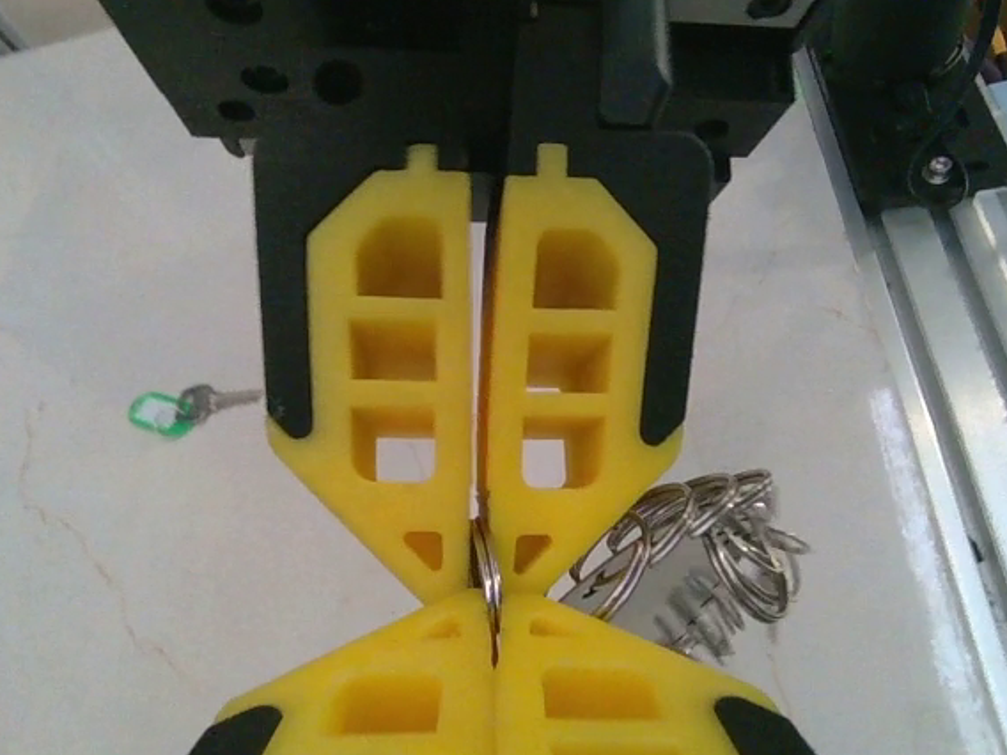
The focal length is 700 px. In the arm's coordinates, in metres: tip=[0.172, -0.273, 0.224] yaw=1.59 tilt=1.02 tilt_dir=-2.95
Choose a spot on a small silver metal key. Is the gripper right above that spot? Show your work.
Small silver metal key: pixel (201, 401)
Going straight down, the gripper lands at: (648, 732)
Offset right in the picture ≈ -0.232 m
Offset up in the picture ≈ 0.173 m
Picture right, in the arm's axes = (cos(yaw), sin(yaw)) = (cos(1.59), sin(1.59)) = (-0.019, 1.000)
Picture up, in the arm's axes = (-sin(yaw), cos(yaw)) = (-1.000, -0.019)
Move = offset right × picture right + offset up × picture up = -0.232 × (-0.019, 1.000) + 0.173 × (-1.000, -0.019) = (-0.169, -0.235) m
New position = tip + move = (0.172, -0.273) + (-0.169, -0.235) = (0.003, -0.508) m
Distance to move = √((-0.169)² + (-0.235)²) = 0.289 m
Lined up (within 0.02 m)? 0.289 ≥ 0.02, so no
